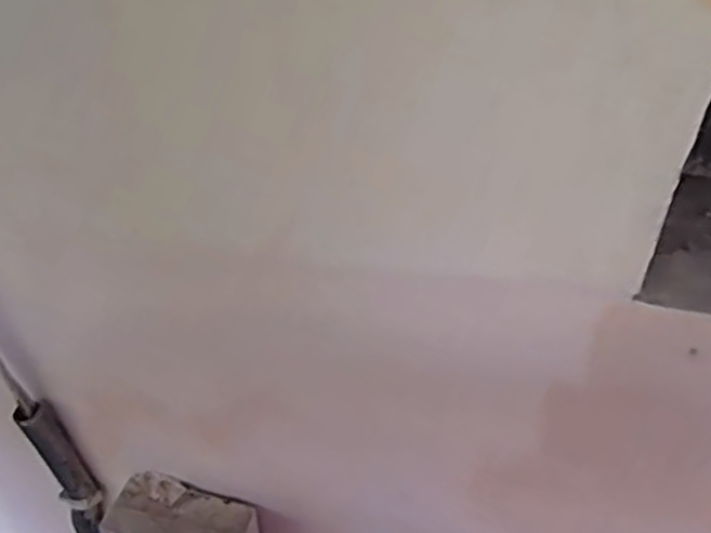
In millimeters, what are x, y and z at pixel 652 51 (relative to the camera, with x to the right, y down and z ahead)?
(110, -81, 285)

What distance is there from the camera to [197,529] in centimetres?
52.8

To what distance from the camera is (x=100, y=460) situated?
558 mm

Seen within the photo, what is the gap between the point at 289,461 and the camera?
1.639 feet

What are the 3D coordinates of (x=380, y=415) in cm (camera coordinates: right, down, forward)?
(1.4, 9.5, 44.1)

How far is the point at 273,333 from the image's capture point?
16.78 inches

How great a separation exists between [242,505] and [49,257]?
0.829 feet

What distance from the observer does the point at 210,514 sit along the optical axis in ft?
1.762

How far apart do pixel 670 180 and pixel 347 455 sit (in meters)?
0.266

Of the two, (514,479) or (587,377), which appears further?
(514,479)

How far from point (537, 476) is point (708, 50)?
0.868ft

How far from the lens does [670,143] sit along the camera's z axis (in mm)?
304

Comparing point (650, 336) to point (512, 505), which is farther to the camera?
point (512, 505)

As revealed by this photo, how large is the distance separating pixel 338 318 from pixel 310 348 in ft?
0.108

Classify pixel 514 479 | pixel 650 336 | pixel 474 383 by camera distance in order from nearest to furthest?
1. pixel 650 336
2. pixel 474 383
3. pixel 514 479

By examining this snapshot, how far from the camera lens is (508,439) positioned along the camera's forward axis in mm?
426

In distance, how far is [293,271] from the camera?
1.285 ft

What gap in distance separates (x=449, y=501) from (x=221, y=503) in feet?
0.603

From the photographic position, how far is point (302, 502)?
537 millimetres

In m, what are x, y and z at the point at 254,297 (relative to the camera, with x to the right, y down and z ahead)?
(-0.062, 0.020, 0.413)

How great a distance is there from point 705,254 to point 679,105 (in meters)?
0.115

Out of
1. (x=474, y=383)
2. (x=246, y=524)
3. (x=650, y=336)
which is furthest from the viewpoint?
(x=246, y=524)

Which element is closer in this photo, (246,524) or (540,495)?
(540,495)
